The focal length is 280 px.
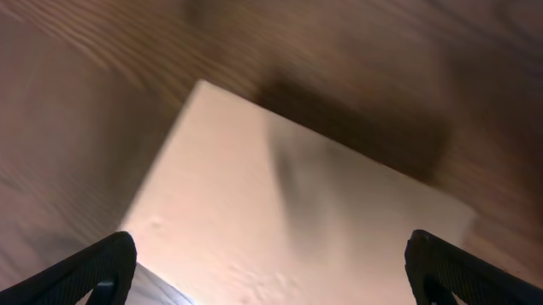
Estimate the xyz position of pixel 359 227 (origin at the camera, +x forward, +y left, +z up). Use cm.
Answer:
(17.0, -5.4, -4.6)

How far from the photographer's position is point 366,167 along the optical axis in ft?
0.58

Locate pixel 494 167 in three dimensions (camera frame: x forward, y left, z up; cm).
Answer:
(25.3, -20.4, -1.4)

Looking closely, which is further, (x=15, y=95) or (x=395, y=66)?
(x=15, y=95)

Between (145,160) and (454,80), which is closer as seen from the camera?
(454,80)

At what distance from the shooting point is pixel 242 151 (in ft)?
0.62

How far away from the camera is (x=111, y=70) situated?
0.34 metres

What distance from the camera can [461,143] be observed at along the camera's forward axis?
0.26 metres

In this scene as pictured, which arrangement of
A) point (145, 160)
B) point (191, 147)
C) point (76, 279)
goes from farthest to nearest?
point (145, 160) > point (191, 147) > point (76, 279)

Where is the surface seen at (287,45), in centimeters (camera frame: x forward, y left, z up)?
(30.3, -1.8, 11.7)

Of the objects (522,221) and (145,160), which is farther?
(145,160)

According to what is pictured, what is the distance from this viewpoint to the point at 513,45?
26.5cm

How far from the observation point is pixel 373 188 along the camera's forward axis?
0.17 m

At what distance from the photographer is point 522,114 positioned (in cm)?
25.5

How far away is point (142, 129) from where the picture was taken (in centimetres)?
31.8

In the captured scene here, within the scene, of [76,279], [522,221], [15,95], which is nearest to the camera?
[76,279]

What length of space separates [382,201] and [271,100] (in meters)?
0.17

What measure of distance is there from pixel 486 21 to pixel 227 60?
265 mm

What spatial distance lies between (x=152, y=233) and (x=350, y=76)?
0.23 meters

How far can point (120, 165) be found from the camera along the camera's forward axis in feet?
1.04

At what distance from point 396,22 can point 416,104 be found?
0.09m

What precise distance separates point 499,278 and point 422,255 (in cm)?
2.5

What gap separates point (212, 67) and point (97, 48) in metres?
0.16
